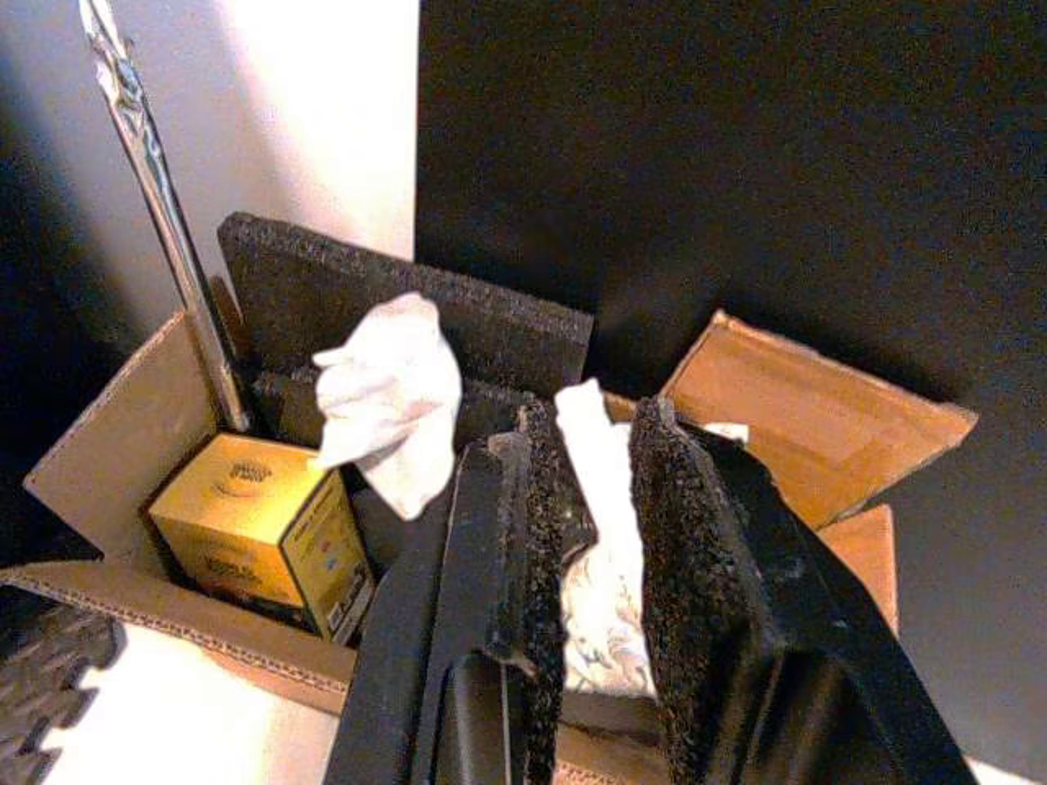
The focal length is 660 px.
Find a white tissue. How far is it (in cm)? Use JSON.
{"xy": [386, 385], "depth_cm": 39.4}
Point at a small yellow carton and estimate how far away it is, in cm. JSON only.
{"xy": [256, 524], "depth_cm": 43.0}
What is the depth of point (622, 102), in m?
0.30
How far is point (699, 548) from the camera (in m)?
0.07
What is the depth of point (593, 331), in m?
0.40
